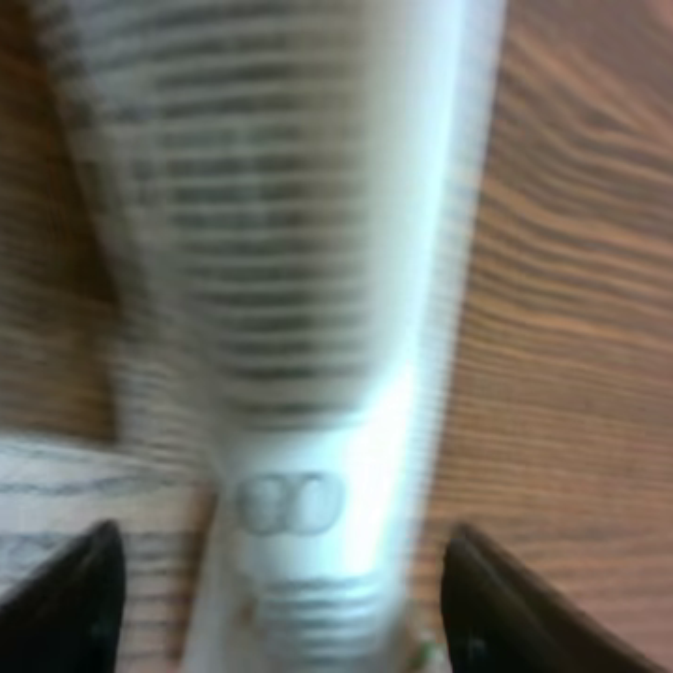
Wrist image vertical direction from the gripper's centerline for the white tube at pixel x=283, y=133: up
